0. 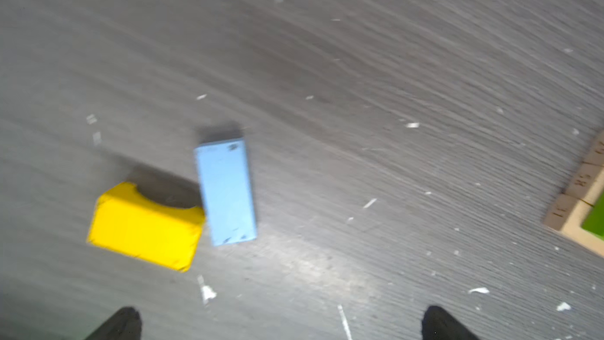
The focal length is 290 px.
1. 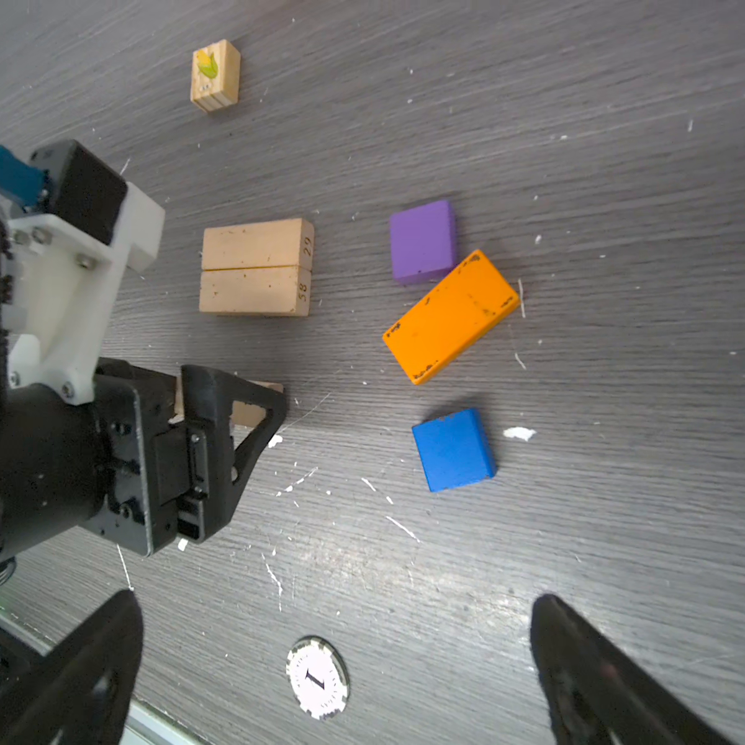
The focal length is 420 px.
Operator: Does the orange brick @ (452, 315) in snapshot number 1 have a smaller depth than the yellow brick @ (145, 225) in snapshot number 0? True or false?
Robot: False
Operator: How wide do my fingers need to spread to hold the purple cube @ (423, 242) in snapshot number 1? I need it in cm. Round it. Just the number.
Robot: 3
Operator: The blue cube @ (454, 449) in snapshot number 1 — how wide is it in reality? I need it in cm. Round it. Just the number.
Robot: 3
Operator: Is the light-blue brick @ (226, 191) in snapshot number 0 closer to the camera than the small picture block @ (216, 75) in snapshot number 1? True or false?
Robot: True
